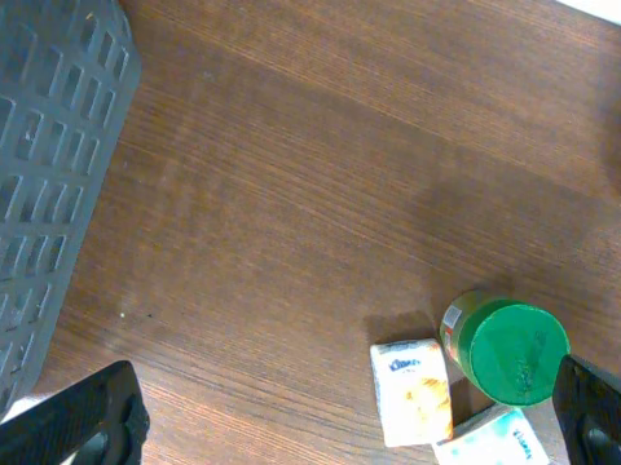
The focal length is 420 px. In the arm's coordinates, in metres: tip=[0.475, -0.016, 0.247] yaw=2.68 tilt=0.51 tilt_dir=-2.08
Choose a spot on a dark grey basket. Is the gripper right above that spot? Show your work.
Dark grey basket: pixel (36, 58)
Going straight down, the gripper lands at: (340, 291)
Offset right in the image ≈ -0.161 m
Offset up in the image ≈ 0.130 m
Image right, in the arm's axes = (cos(yaw), sin(yaw)) = (cos(2.68), sin(2.68)) = (-0.895, 0.445)
Image up, in the arm's axes = (-sin(yaw), cos(yaw)) = (-0.445, -0.895)
Move = offset right · image right + offset up · image up = -0.161 · (-0.895, 0.445) + 0.130 · (-0.445, -0.895) = (0.086, -0.188) m
Goal = tip + move = (0.475, -0.016) + (0.086, -0.188) = (0.561, -0.204) m
Distance to move = √(0.086² + (-0.188)²) = 0.207 m
Lined up (within 0.02 m)? 0.207 ≥ 0.02, so no
